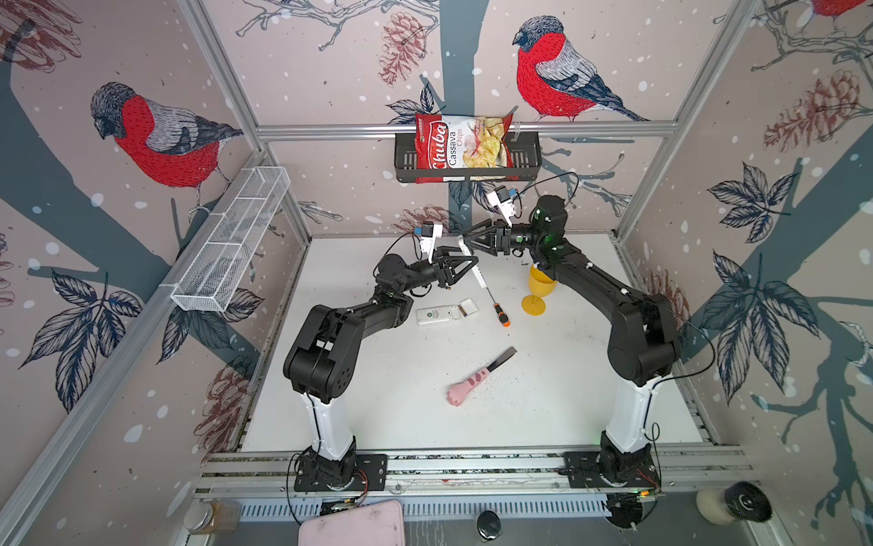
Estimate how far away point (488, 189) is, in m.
1.152
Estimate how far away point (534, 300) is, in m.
1.021
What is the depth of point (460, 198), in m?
1.172
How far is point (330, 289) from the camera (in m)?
1.087
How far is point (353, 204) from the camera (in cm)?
118.0
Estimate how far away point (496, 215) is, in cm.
122.8
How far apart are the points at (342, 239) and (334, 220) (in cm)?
7.6
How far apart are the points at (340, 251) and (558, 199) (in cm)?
80.6
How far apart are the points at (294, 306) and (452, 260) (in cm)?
60.3
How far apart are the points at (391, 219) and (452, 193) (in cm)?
25.2
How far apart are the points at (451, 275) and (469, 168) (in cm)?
33.2
